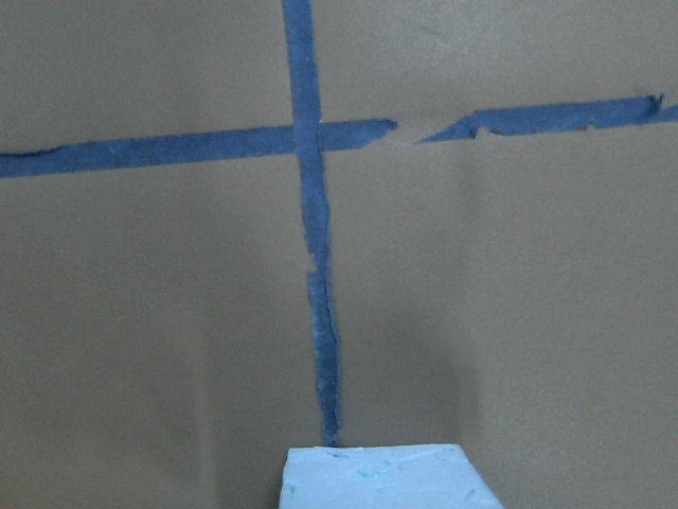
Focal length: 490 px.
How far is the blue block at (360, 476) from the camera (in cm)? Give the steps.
Actual size ≈ 5.9 cm
Endpoints: (283, 476), (479, 476)
Size in the image = 479 - 283 = 196 px
Depth = focal length · actual size / size in the image = 490 · 5.9 / 196 = 14.8 cm
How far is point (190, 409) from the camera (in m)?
0.175
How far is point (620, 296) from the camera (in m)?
0.178
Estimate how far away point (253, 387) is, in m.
0.175
